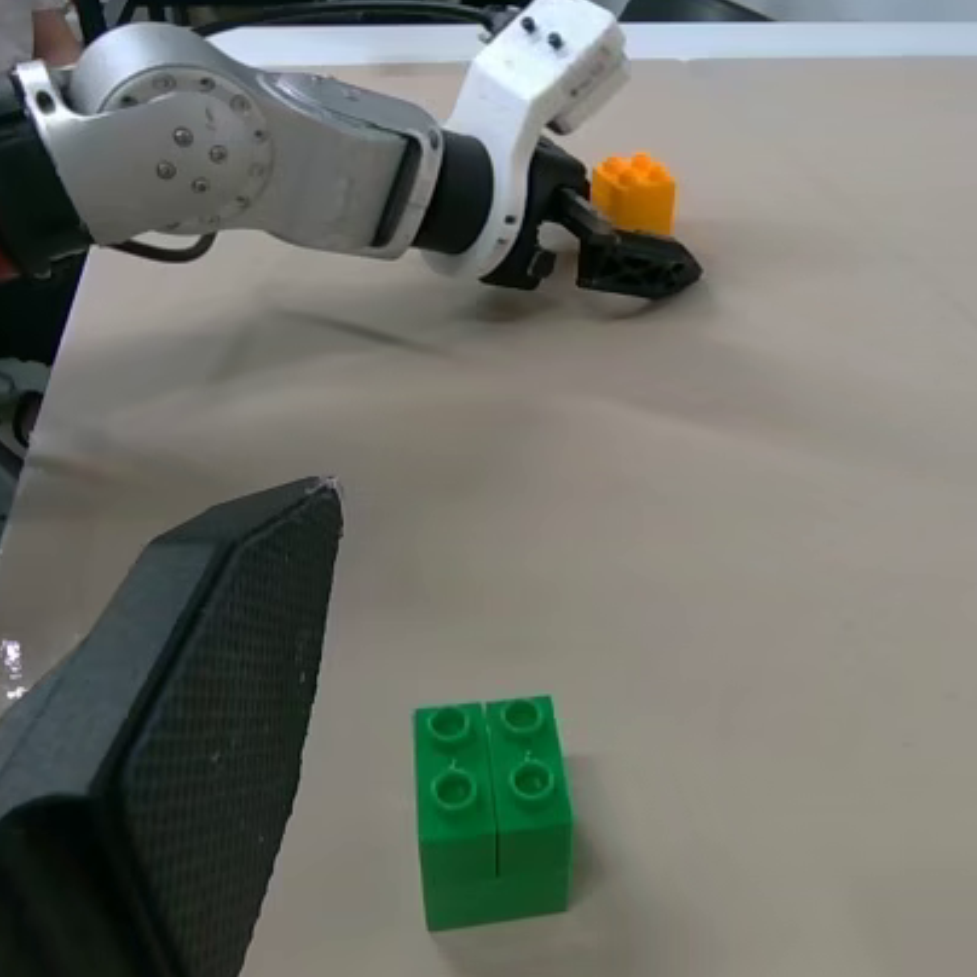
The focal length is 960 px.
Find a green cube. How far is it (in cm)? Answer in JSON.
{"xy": [492, 806], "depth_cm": 18.8}
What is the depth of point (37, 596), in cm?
27.5
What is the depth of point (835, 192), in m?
0.551
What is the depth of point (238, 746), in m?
0.072
